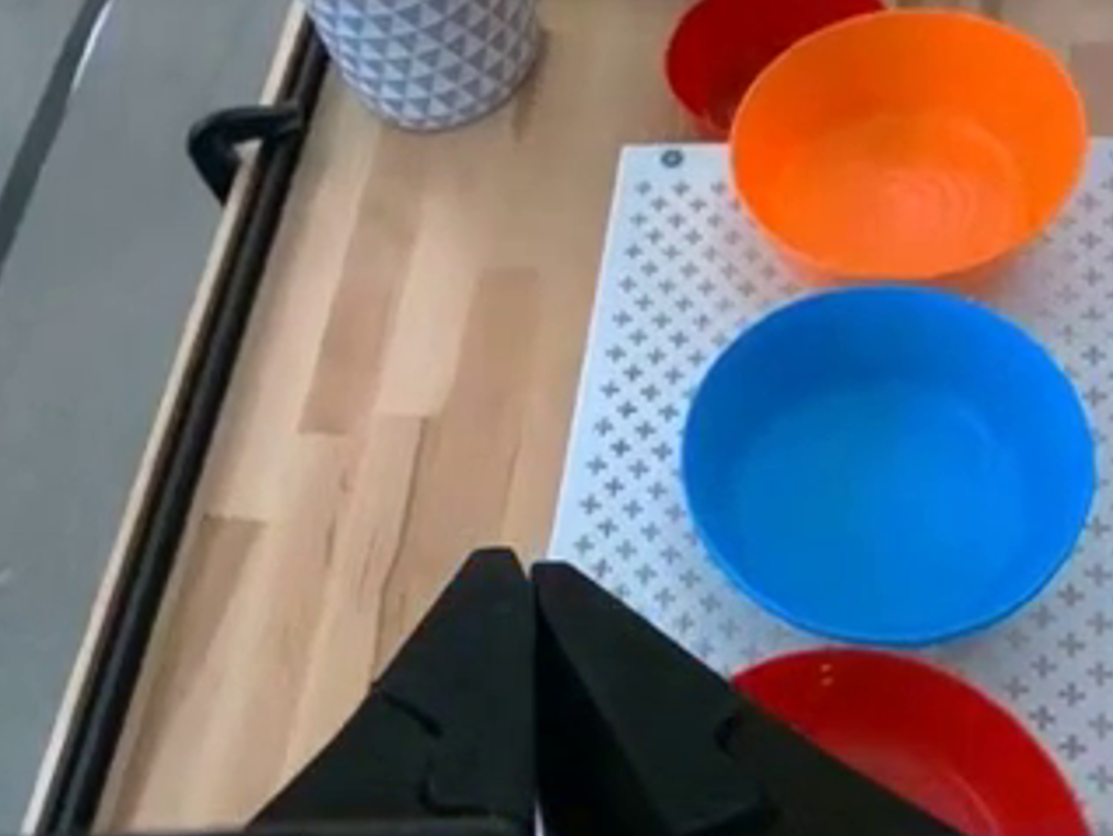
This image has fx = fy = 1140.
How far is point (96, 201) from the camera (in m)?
2.059
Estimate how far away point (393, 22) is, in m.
0.629
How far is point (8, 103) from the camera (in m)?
2.273
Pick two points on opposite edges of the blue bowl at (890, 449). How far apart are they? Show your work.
True size: about 11.9 cm
Edge pixels: (684, 466), (1093, 466)
Size in the image = 1093 - 684 = 409 px
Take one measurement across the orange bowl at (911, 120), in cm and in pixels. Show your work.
True size: about 11.7 cm
Edge pixels: (733, 145), (1083, 145)
Size in the image = 1083 - 733 = 350 px
